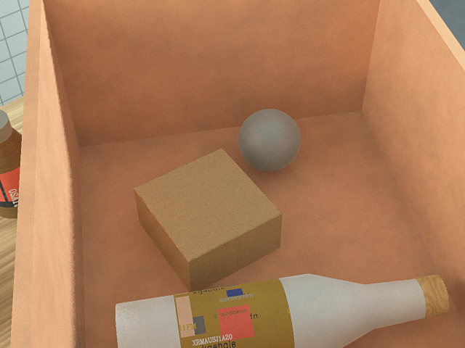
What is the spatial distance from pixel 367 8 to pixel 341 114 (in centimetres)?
12.1

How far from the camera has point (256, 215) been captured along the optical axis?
0.522 meters

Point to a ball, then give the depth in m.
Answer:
(269, 140), 0.578 m

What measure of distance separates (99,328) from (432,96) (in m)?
0.306

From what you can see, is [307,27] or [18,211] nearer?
[18,211]

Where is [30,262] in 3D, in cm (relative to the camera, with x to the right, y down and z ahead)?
(-10.4, 4.6, 34.4)

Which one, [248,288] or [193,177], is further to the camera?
[193,177]

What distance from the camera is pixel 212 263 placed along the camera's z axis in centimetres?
51.2

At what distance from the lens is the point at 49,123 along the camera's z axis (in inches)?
18.52

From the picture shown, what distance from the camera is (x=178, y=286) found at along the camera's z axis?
0.531 metres

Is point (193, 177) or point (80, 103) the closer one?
point (193, 177)

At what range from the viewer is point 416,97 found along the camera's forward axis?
534mm

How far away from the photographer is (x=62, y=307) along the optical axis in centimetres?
41.5

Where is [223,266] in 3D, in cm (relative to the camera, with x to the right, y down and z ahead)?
(-0.7, 7.2, 52.4)

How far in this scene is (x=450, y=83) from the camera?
473 mm

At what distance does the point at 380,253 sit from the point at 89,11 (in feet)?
1.013

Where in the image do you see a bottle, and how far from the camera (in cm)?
(278, 313), 44.6 cm

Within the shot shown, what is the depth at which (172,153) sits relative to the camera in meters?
0.636

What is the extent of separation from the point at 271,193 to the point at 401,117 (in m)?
0.131
